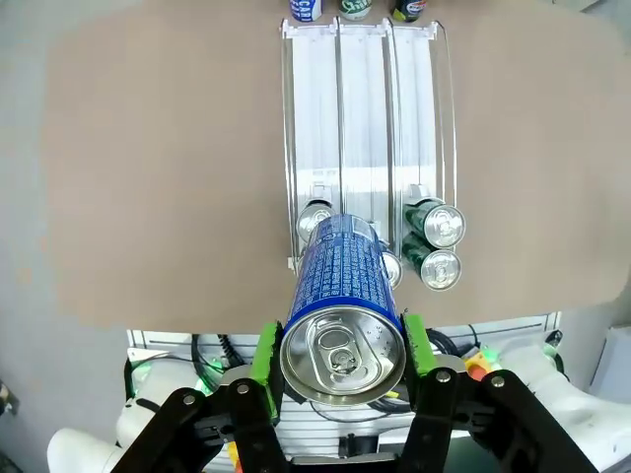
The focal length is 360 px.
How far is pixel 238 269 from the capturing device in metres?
0.566

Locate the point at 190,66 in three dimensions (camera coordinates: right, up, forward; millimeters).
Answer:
(-199, 280, 502)

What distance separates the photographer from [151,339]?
0.751 m

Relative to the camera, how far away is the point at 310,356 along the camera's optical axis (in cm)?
13.2

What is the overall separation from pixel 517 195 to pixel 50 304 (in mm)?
2163

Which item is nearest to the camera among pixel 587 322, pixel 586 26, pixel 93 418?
pixel 586 26

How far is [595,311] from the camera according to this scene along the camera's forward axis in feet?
4.878

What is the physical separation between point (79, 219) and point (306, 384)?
611mm

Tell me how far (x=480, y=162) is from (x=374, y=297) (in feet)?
1.564

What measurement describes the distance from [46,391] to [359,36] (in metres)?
2.620

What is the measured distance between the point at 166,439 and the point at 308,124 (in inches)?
19.00

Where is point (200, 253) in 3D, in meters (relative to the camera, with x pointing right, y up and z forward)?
(-0.186, -0.021, 0.562)

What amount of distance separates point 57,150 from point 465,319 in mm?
806

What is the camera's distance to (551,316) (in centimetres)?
71.5

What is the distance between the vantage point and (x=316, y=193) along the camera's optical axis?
0.528 meters

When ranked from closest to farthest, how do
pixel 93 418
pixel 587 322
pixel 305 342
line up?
pixel 305 342, pixel 587 322, pixel 93 418

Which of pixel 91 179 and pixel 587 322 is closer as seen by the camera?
pixel 91 179

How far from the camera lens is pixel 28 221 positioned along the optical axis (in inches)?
59.25

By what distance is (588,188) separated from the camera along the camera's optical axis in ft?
1.703

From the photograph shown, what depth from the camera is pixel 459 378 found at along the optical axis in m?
0.102

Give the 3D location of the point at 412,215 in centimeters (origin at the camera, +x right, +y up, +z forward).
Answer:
(13.3, 3.5, 47.3)

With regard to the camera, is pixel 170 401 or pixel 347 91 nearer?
pixel 170 401
